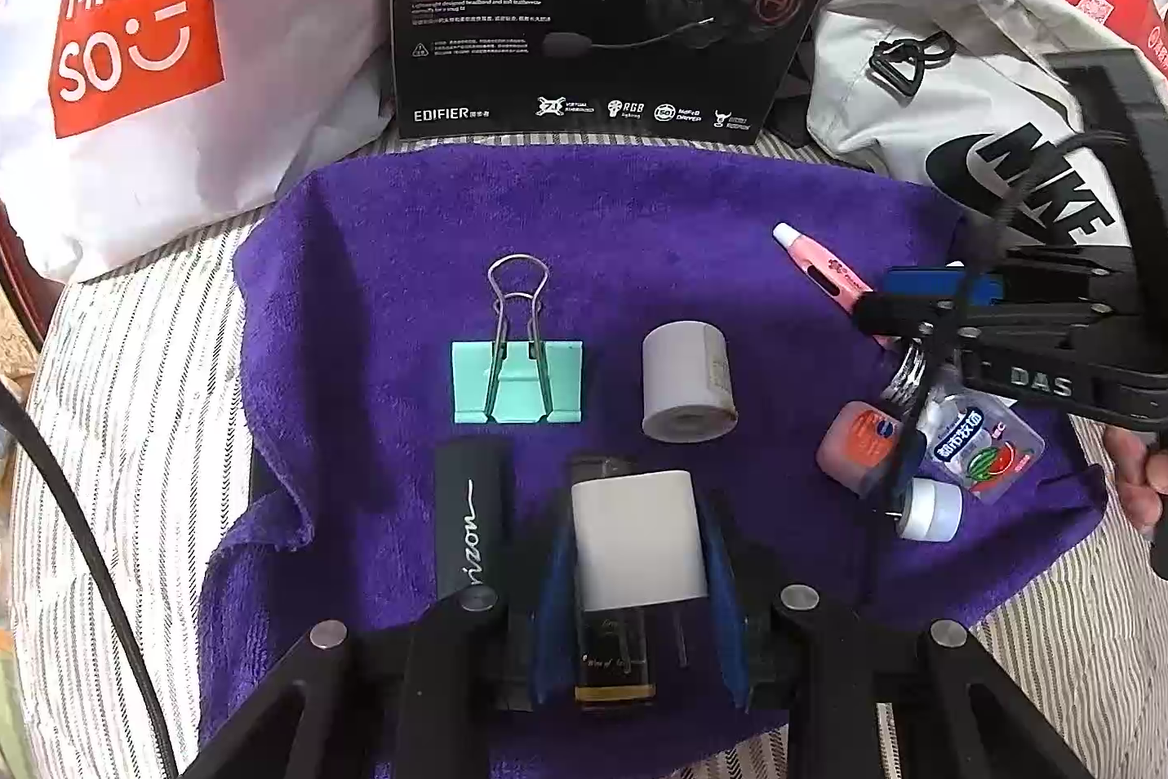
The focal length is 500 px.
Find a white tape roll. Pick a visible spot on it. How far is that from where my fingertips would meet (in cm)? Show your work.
Where the fingertips would meet: pixel (635, 505), depth ≈ 13.1 cm
White tape roll: pixel (686, 366), depth ≈ 15.4 cm
Forward = object depth - fingertip depth = 15.4 - 13.1 = 2.3 cm
Right of the fingertips ≈ 1.6 cm
Down from the fingertips ≈ -3.7 cm
Total distance = sqrt(forward^2 + right^2 + down^2) = sqrt(2.3^2 + 1.6^2 + (-3.7)^2) = 4.6 cm
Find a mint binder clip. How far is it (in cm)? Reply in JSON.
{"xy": [505, 380], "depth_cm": 15.3}
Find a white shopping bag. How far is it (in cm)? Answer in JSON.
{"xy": [986, 100], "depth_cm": 20.0}
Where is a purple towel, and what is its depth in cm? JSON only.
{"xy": [360, 278], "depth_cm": 16.5}
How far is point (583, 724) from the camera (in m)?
0.116
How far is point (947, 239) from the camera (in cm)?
23.8
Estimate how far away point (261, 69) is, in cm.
12.2
